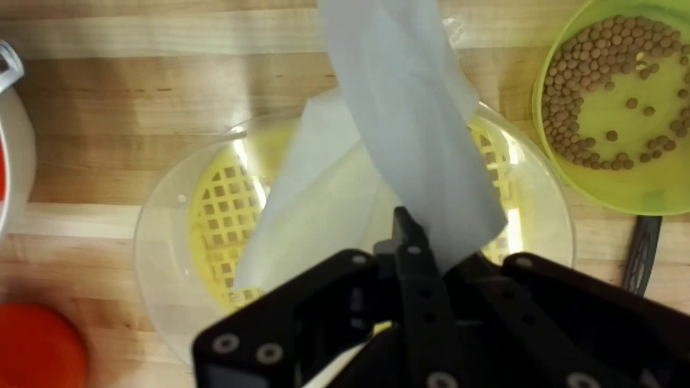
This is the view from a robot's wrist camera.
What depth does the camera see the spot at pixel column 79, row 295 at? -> Roughly 32.7cm.
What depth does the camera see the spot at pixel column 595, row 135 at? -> Roughly 23.9cm.
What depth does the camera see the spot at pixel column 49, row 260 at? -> Roughly 32.2cm.
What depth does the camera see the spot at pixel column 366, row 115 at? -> Roughly 16.9cm.
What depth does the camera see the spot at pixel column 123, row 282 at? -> Roughly 31.9cm.
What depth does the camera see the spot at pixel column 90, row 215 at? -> Roughly 30.8cm.
